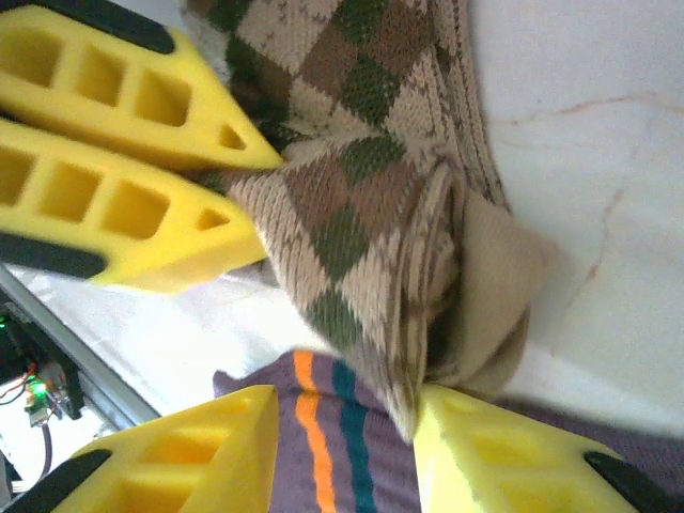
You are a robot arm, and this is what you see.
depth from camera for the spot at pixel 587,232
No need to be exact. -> 87 mm
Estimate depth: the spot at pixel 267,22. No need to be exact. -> 105 mm
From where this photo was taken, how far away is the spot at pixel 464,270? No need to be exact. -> 85 mm
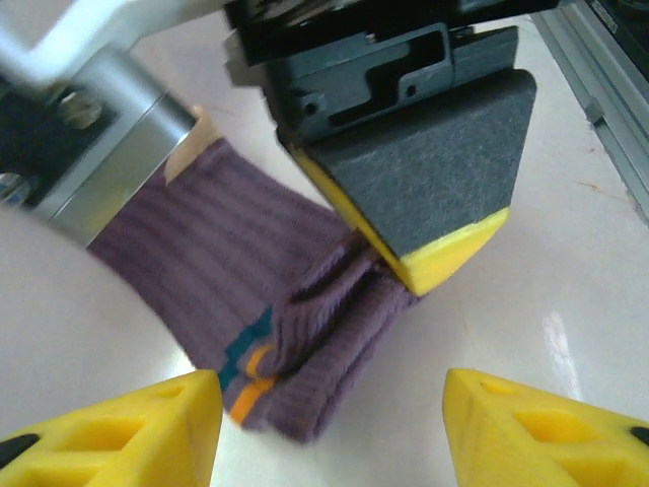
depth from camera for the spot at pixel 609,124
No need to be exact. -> 219 mm
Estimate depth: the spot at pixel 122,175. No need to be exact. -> 82 mm
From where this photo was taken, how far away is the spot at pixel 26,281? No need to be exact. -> 213 mm
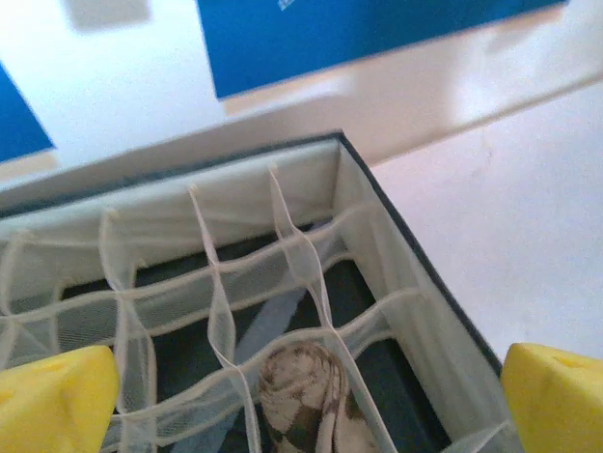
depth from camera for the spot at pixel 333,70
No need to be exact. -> 337 mm
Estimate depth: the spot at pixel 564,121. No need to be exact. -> 487 mm
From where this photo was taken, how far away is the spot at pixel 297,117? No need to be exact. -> 354 mm
